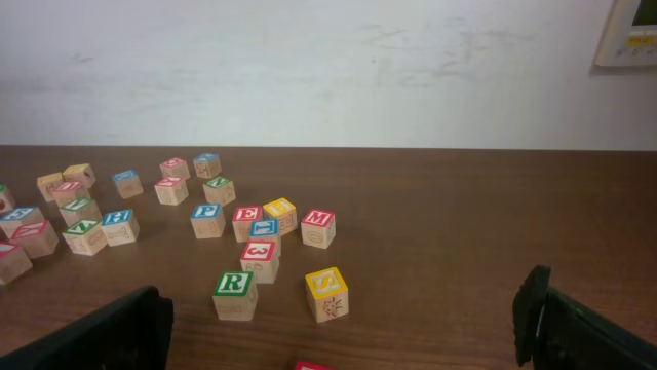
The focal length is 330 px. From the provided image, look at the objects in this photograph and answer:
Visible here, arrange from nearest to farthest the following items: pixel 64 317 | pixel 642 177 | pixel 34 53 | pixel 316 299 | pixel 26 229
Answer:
pixel 316 299
pixel 64 317
pixel 26 229
pixel 642 177
pixel 34 53

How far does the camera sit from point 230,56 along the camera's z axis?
579 millimetres

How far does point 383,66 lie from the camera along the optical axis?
554 mm

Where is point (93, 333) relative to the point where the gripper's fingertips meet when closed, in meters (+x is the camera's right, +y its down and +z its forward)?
(-0.045, -0.006, -0.030)

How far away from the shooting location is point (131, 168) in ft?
1.961

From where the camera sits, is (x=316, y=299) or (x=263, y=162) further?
(x=263, y=162)

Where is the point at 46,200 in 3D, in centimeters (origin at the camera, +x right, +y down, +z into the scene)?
(-42.8, 2.6, 50.6)

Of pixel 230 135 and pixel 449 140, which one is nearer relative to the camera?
pixel 449 140

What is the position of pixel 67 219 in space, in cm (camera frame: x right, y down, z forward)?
(-33.7, 4.6, 43.0)

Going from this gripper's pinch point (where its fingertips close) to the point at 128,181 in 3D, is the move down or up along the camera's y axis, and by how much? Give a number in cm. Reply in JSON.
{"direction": "up", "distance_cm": 3.9}

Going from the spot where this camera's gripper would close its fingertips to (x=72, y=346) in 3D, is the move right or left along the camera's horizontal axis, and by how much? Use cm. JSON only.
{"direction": "left", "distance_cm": 4.6}

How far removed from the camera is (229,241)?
40.1cm

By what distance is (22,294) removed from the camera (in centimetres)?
33.9

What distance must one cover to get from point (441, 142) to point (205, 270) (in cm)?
45.3

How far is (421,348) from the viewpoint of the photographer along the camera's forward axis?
0.267 m

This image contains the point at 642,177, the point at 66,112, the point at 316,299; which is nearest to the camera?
the point at 316,299

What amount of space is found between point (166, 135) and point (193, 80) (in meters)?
0.137

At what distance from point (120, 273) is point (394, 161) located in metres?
0.422

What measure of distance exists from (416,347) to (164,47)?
608 mm

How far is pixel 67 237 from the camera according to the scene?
381 mm

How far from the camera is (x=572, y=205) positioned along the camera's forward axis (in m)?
0.435

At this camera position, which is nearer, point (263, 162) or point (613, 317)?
point (613, 317)

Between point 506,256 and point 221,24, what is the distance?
544 mm

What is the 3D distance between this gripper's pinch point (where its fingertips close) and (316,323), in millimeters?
218

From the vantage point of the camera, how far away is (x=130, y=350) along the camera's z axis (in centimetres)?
7.7

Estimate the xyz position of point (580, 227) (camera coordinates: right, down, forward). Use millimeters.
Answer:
(304, 52, 394)

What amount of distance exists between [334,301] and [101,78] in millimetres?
633
